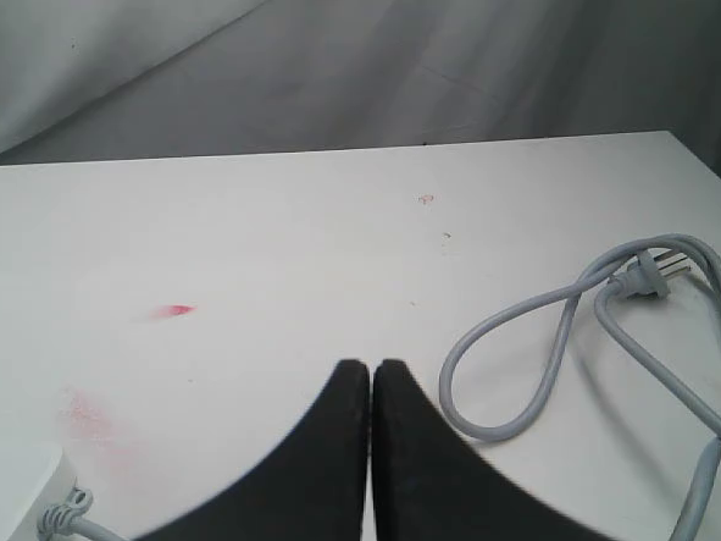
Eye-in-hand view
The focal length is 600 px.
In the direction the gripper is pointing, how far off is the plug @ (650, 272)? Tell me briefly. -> Approximately 0.268 m.
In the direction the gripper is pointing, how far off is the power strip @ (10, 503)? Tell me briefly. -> Approximately 0.128 m.
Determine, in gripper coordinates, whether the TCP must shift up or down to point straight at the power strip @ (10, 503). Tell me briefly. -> It's down.
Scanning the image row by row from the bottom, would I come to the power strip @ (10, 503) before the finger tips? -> Yes.
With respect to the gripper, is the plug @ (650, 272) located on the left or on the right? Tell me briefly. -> Right for the plug @ (650, 272).
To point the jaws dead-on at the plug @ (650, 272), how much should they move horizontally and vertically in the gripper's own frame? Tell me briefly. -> Go 0.191 m right and 0.071 m down.
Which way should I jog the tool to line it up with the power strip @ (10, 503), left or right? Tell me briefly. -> Left, that's it.
